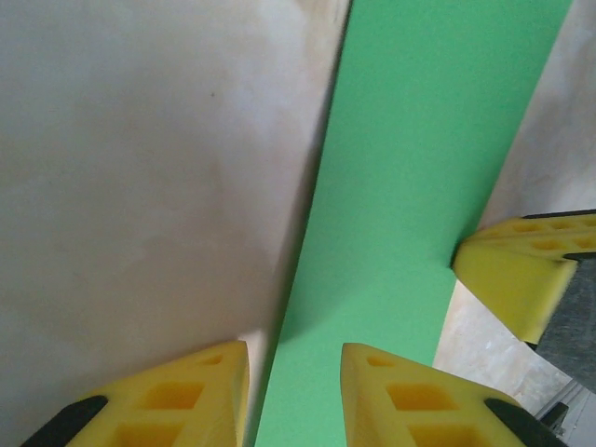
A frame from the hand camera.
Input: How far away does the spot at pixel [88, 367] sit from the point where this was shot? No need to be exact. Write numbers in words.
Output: seventy-two millimetres
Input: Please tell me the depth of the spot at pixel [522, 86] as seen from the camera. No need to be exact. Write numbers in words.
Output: one hundred forty millimetres
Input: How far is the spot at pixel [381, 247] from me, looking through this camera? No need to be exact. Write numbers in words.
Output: one hundred seventeen millimetres
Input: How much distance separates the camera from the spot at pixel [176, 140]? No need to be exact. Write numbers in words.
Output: sixty-eight millimetres
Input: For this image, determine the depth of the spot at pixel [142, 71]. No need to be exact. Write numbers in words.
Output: sixty-one millimetres
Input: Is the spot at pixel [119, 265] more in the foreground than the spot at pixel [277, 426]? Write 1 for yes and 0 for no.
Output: 1
